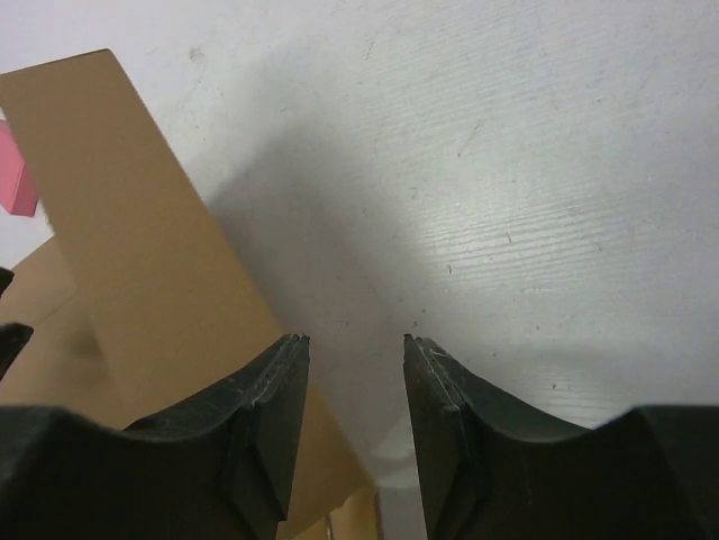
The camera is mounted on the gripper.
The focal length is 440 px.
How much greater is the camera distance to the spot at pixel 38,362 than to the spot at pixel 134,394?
16.8 centimeters
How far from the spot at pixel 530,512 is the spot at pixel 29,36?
75.3 centimeters
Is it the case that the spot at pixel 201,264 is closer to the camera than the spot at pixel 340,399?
yes
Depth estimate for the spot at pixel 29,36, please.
56.5 centimeters
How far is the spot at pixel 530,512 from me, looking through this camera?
5.1 centimeters
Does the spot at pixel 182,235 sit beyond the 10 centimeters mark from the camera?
yes
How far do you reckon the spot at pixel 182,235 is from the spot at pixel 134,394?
7.2 centimeters
